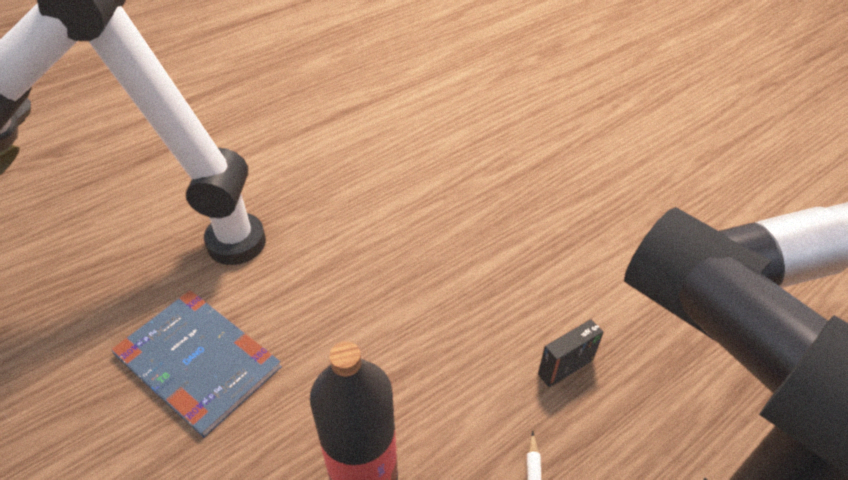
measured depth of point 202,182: 98.2 cm
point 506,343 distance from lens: 100.9 cm
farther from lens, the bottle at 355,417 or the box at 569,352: The box
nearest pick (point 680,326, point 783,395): Point 783,395
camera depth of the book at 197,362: 96.6 cm
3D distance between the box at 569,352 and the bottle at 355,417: 37.3 cm
